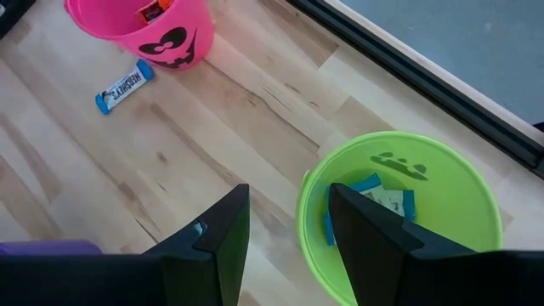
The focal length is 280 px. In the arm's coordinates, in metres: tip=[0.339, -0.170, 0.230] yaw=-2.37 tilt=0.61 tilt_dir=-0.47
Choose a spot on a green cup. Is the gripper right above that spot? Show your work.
Green cup: pixel (442, 187)
Where the gripper would land: (322, 207)
Error right in the image ≈ 0.111 m
Error up in the image ≈ 0.017 m
Image right, in the arm's axes = (cos(yaw), sin(yaw)) = (cos(-2.37), sin(-2.37)) = (-0.717, -0.697)
Image up, in the arm's axes = (-sin(yaw), cos(yaw)) = (0.697, -0.717)
Move = error right × image right + error up × image up = 0.111 × (-0.717, -0.697) + 0.017 × (0.697, -0.717) = (-0.068, -0.090) m
Target = tip + move = (0.339, -0.170) + (-0.068, -0.090) = (0.271, -0.260) m
Distance to move = √((-0.068)² + (-0.090)²) = 0.113 m
Lined up (within 0.02 m)? 0.113 ≥ 0.02, so no
